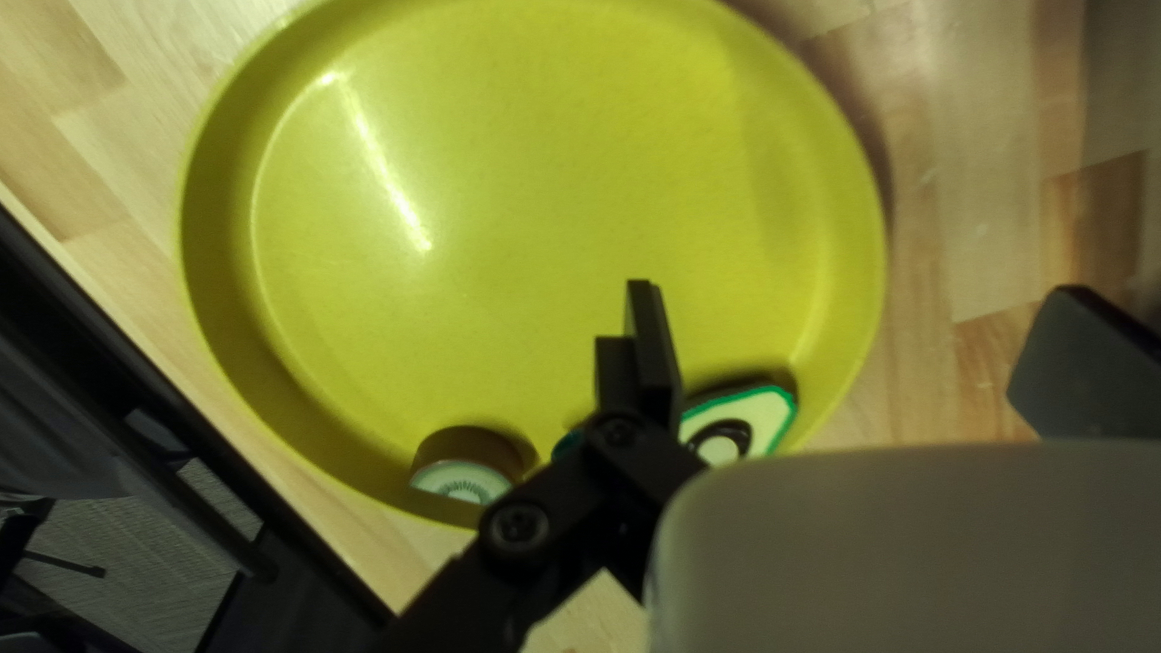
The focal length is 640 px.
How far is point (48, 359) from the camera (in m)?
0.26
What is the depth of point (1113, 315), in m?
0.12
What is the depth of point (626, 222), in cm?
23.9
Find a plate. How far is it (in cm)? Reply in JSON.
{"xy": [485, 158], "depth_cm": 22.6}
